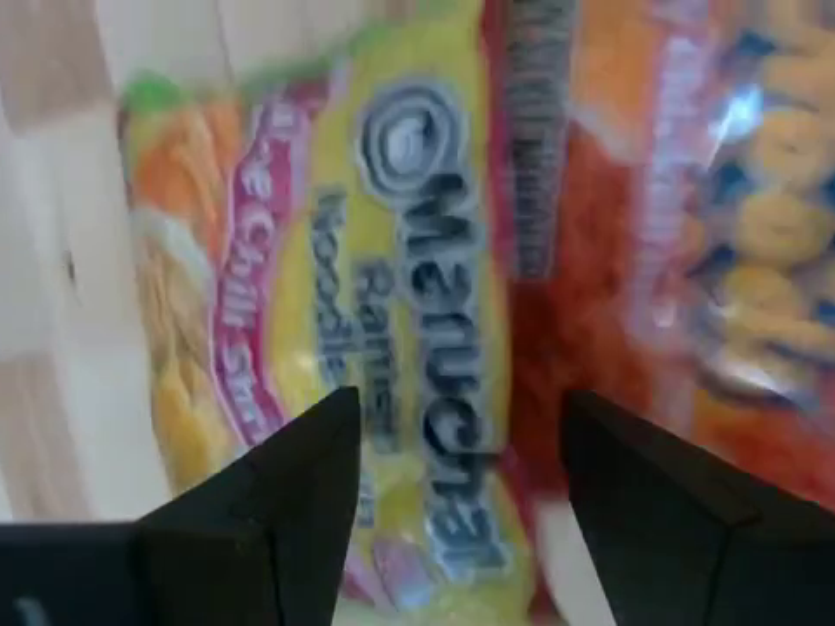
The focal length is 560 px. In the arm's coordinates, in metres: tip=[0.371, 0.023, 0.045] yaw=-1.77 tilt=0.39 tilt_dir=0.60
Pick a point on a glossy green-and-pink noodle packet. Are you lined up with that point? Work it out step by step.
Glossy green-and-pink noodle packet: pixel (367, 313)
Going straight down, the gripper lands at: (461, 411)
Error right in the picture ~ -0.018 m
Error up in the picture ~ 0.019 m
Picture right, in the arm's axes = (cos(yaw), sin(yaw)) = (cos(-1.77), sin(-1.77)) = (-0.198, -0.980)
Picture up, in the arm's axes = (-sin(yaw), cos(yaw)) = (0.980, -0.198)
Move = error right * picture right + error up * picture up = -0.018 * (-0.198, -0.980) + 0.019 * (0.980, -0.198) = (0.022, 0.014) m
New position = tip + move = (0.371, 0.023) + (0.022, 0.014) = (0.393, 0.037) m
Length of the move = sqrt(0.022**2 + 0.014**2) = 0.026 m
Lined up (within 0.02 m)? 0.026 >= 0.02, so no
